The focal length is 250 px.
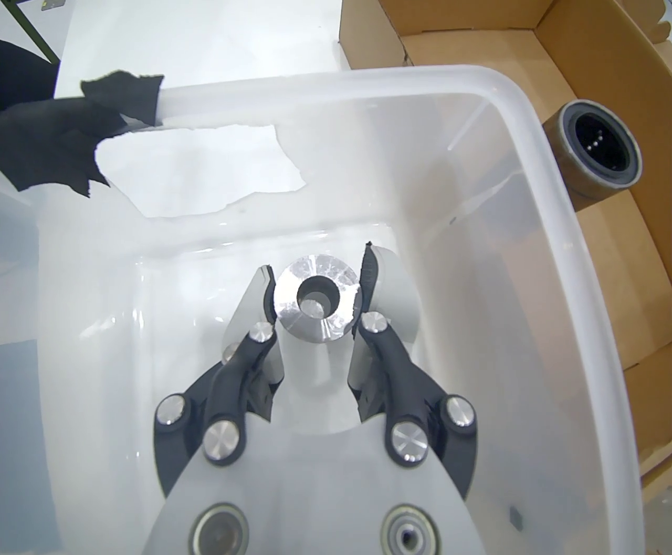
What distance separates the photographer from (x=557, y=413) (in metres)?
0.070

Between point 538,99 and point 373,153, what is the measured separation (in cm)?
21.2

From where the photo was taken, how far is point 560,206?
0.227 feet

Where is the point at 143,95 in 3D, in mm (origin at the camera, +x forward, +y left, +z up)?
(68, 51, 48)

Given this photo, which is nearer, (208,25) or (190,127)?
(190,127)

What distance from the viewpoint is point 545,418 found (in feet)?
0.242

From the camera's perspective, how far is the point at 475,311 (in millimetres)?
105

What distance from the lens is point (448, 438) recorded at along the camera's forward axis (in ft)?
0.203

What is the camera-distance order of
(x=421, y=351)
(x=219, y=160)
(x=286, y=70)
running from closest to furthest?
(x=421, y=351) < (x=219, y=160) < (x=286, y=70)

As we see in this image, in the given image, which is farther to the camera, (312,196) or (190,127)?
(312,196)

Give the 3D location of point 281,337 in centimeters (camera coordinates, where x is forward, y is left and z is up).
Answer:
(15.3, 2.6, -4.4)

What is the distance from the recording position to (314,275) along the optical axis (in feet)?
0.357

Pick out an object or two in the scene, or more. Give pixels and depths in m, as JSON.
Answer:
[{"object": "bin", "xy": [552, 174], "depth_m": 0.071}, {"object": "silver bushing", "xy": [314, 329], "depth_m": 0.102}]

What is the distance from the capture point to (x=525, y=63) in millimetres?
207

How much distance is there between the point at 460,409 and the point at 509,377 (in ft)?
0.126

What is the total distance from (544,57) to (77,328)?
1.356ft

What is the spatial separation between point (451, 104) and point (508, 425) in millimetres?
121

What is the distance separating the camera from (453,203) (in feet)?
0.357
